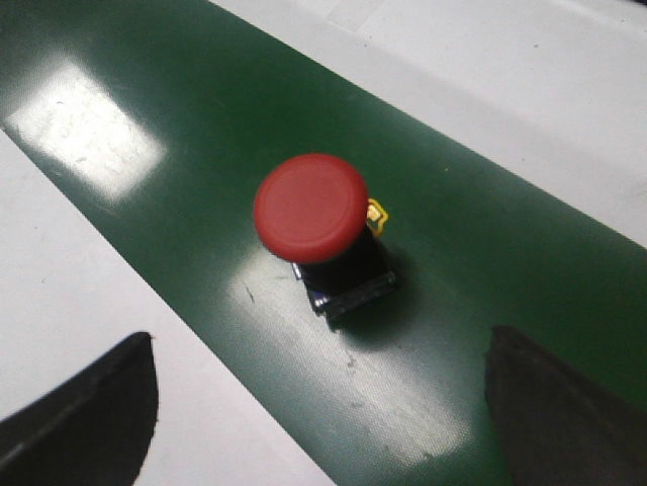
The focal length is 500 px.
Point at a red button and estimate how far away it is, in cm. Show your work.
Pixel: (310, 203)
Opposite edges: (254, 208), (366, 208)
Apparent span = 366 − 254 = 112 px
Physical span ≈ 3.6 cm
Distance = focal length × physical span / apparent span = 500 × 3.6 / 112 = 16.1 cm
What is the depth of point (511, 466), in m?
0.105
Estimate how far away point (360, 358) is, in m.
0.206
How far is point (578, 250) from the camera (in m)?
0.203
